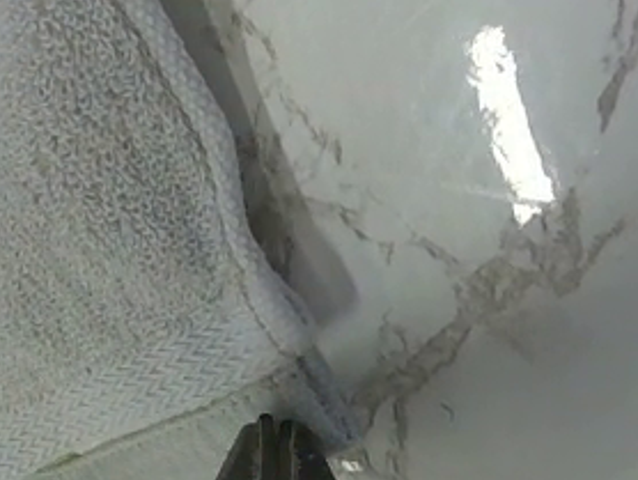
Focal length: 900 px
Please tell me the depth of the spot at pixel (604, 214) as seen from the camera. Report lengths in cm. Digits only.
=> 11.2
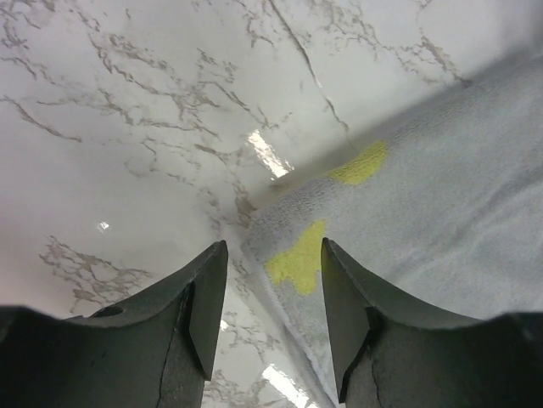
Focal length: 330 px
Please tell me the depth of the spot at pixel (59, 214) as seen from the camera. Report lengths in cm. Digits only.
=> 14.7
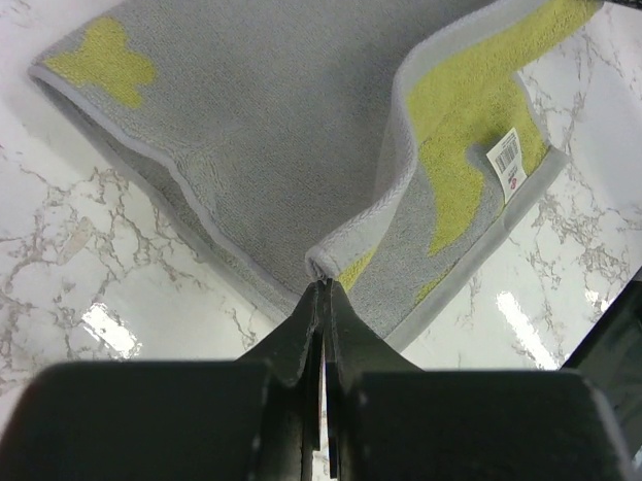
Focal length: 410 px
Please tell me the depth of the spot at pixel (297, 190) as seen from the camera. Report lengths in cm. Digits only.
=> 23.5
